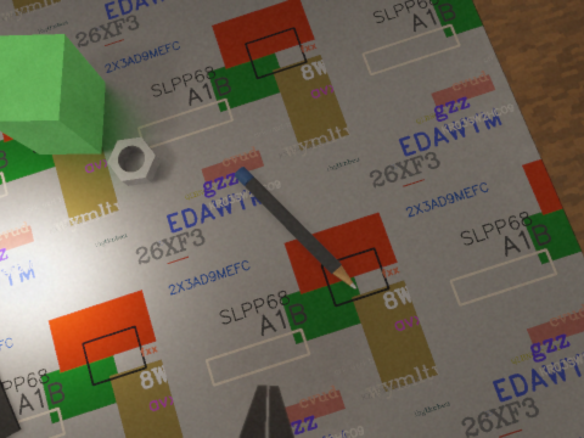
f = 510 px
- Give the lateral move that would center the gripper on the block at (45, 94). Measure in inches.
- Left by 5.8 inches
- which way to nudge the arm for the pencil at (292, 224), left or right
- Right
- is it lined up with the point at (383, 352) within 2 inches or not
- No
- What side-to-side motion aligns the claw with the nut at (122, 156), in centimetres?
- Left by 11.6 centimetres
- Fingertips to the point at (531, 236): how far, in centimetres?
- 31.0 centimetres
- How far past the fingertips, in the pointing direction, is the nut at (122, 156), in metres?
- 0.263 metres
